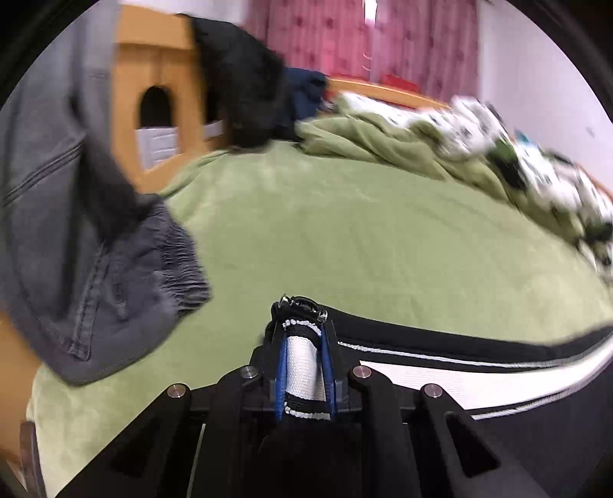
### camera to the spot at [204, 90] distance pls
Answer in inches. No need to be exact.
approximately 17 inches

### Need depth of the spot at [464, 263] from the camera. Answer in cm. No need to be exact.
approximately 28 centimetres

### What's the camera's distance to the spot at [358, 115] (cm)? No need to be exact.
approximately 59 centimetres

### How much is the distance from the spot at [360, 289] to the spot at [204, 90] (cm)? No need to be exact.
approximately 59 centimetres

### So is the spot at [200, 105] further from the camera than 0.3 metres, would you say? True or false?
true

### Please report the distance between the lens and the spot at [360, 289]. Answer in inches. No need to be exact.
approximately 9 inches

